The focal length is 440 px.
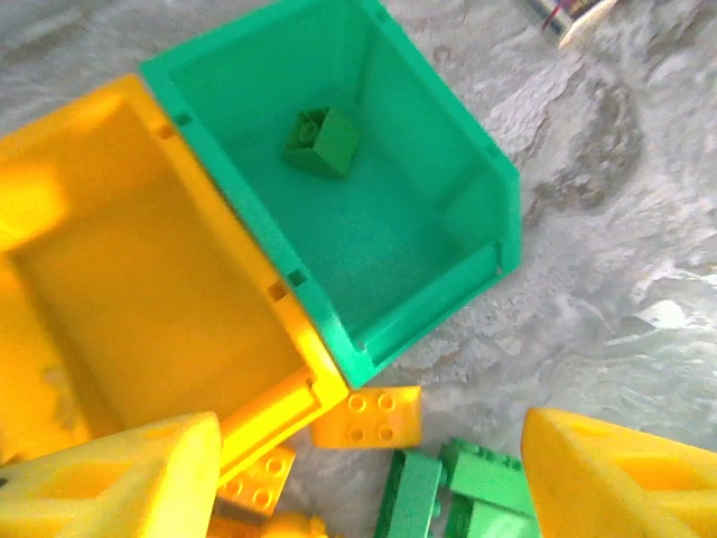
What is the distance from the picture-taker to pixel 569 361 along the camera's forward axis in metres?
0.277

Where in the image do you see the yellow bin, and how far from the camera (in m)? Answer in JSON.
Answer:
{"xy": [133, 302], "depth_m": 0.250}

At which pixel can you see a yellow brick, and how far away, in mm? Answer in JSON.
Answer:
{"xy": [369, 416], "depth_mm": 237}

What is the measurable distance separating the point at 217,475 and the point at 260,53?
209 millimetres

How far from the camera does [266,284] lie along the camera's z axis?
18.6 cm

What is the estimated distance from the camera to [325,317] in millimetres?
188

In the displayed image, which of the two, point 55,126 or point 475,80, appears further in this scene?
point 475,80

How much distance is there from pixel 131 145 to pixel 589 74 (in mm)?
314

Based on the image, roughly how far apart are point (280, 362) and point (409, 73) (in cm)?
17.1

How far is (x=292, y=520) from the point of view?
0.743 feet

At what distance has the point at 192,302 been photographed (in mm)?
254

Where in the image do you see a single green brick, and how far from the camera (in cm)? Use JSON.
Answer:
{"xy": [320, 140], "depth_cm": 25.5}

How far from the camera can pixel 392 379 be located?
0.262 metres

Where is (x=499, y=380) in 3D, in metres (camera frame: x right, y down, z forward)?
(0.083, 0.068, 0.269)

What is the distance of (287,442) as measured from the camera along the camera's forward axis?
0.814 feet

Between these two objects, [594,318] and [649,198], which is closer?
[594,318]

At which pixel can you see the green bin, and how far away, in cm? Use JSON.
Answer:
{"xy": [500, 212], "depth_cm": 22.5}

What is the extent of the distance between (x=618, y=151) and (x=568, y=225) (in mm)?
72

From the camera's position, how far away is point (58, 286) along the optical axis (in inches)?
9.71

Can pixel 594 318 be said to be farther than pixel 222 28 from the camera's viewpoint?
Yes

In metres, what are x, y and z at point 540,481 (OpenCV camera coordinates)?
(0.034, 0.041, 0.084)
